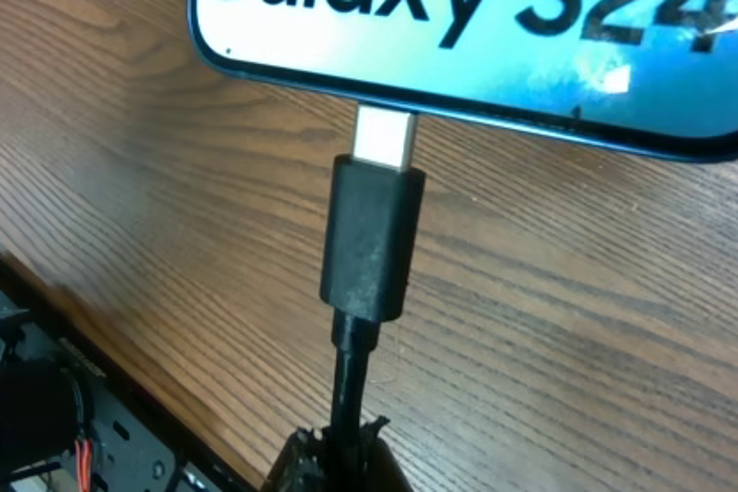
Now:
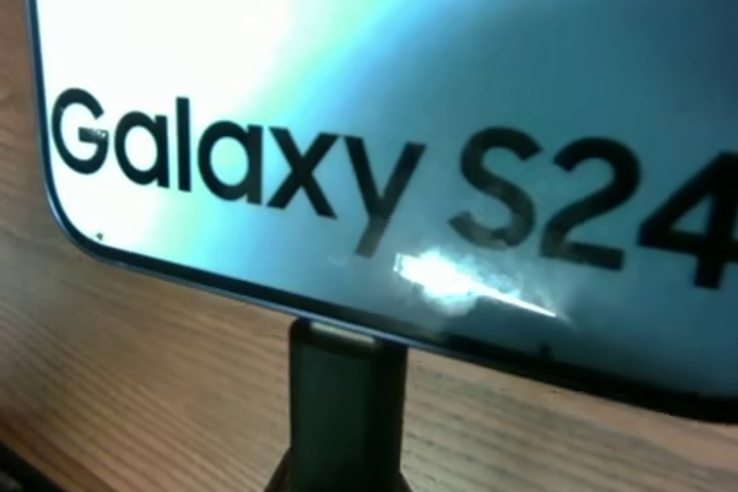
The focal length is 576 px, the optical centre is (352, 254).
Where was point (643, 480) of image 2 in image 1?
[681, 413]
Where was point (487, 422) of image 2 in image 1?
[536, 348]
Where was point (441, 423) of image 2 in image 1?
[492, 347]
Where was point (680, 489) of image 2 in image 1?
[717, 424]
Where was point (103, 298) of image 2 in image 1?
[189, 213]
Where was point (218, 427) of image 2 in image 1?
[284, 337]
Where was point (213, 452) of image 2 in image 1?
[277, 359]
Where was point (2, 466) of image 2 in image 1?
[89, 356]
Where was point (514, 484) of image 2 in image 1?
[555, 408]
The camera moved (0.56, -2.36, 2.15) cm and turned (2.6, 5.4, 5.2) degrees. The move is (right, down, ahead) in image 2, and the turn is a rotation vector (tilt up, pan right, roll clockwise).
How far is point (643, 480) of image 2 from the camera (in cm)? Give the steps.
In image 1: (681, 413)
Lens distortion: small
Corrected for the turn = (681, 413) rotated by (-2.6, -5.4, -5.2) degrees = (629, 406)
Disparity in y = 406 - 480 = -74 px
Pixels from centre = 406 - 254 = 152 px
Depth = (focal length × move down - pixels from centre × move ahead) / disparity = (576 × (-2.36) - 152 × 2.15) / (-74) = (-1359.36 - 326.8) / (-74) = -1686.16 / (-74) = 22.8 cm
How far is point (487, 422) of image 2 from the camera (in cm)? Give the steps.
In image 1: (536, 348)
Lens distortion: small
Corrected for the turn = (536, 348) rotated by (-2.6, -5.4, -5.2) degrees = (488, 358)
Disparity in y = 358 - 422 = -64 px
Pixels from centre = 358 - 254 = 104 px
Depth = (focal length × move down - pixels from centre × move ahead) / disparity = (576 × (-2.36) - 104 × 2.15) / (-64) = (-1359.36 - 223.6) / (-64) = -1582.96 / (-64) = 24.7 cm
